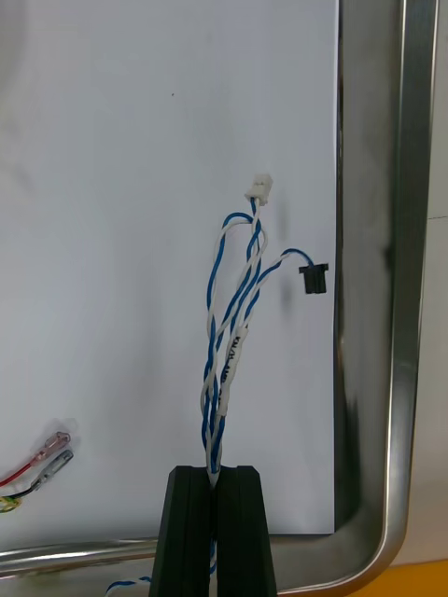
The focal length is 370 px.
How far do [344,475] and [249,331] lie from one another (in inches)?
3.38

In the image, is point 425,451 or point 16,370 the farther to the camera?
point 425,451

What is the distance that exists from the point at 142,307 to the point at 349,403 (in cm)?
10.1

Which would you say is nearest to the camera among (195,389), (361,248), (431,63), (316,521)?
(431,63)

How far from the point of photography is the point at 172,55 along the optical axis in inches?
5.12

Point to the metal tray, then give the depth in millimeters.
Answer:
(411, 280), 128 millimeters

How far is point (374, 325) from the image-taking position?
14.3cm

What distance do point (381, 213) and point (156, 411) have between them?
0.125 m

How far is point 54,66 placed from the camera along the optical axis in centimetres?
12.9

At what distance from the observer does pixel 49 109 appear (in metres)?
0.132

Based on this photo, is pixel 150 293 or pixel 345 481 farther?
pixel 345 481

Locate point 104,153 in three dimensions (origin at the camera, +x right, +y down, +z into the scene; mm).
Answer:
(-42, -54, 138)

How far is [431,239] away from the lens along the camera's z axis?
0.519 feet

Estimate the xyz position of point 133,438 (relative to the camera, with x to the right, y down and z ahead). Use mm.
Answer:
(-39, 66, 171)

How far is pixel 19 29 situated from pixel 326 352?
169mm

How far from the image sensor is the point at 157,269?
151mm

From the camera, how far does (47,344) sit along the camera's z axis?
6.15 inches

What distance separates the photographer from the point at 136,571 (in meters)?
0.175
